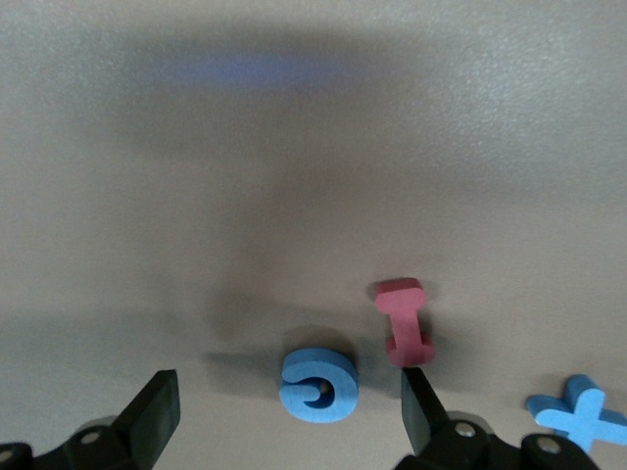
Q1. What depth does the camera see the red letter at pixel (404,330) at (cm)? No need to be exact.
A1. Close to 13 centimetres.

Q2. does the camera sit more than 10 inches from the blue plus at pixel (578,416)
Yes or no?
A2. No

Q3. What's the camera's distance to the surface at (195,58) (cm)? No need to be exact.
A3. Approximately 11 centimetres.

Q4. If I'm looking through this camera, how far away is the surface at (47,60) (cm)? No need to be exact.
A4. Estimated at 12 centimetres.

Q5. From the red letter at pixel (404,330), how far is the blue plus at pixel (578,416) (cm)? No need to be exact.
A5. Around 7 centimetres.

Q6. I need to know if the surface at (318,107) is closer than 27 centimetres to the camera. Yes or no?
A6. Yes

